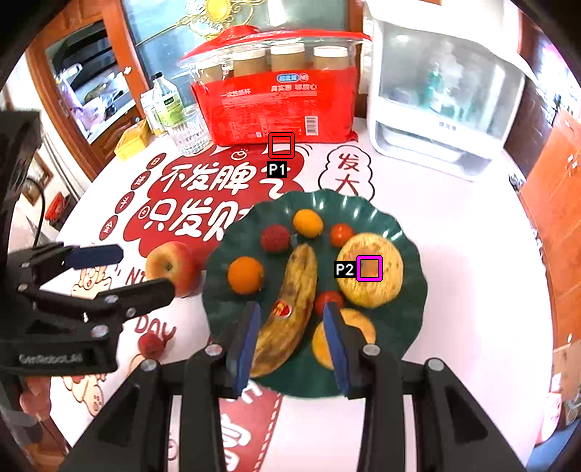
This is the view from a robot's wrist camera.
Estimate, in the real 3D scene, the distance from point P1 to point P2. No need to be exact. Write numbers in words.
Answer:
Thirty-one centimetres.
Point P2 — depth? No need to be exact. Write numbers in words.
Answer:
Nineteen centimetres.
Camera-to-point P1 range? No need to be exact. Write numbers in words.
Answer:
Thirty-nine centimetres.
